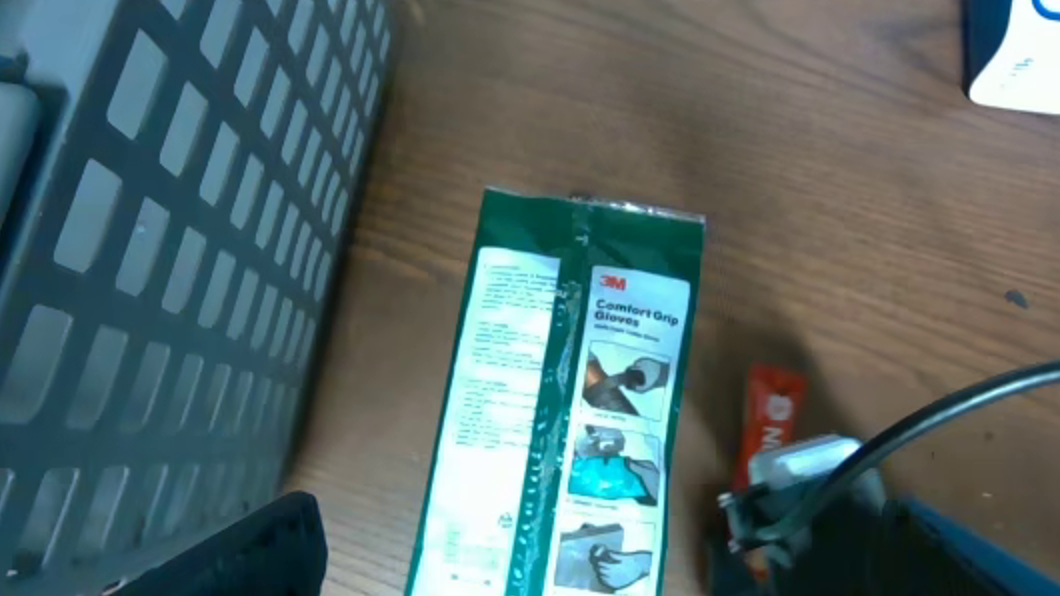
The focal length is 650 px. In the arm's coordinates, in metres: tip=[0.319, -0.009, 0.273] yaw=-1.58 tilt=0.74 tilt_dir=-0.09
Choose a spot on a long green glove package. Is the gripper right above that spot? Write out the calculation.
Long green glove package: at (537, 567)
Spot straight below the gripper: (551, 496)
Error right in the image ≈ -0.007 m
Error up in the image ≈ -0.036 m
Image right, in the arm's axes = (cos(yaw), sin(yaw)) = (cos(-1.58), sin(-1.58)) = (-0.009, -1.000)
Image up, in the arm's axes = (-sin(yaw), cos(yaw)) = (1.000, -0.009)
Move = error right · image right + error up · image up = -0.007 · (-0.009, -1.000) + (-0.036) · (1.000, -0.009) = (-0.036, 0.007) m
Goal = tip + move = (0.319, -0.009) + (-0.036, 0.007) = (0.283, -0.002) m
Length of the move = √((-0.036)² + 0.007²) = 0.037 m
Lined up (within 0.02 m)? 0.037 ≥ 0.02, so no
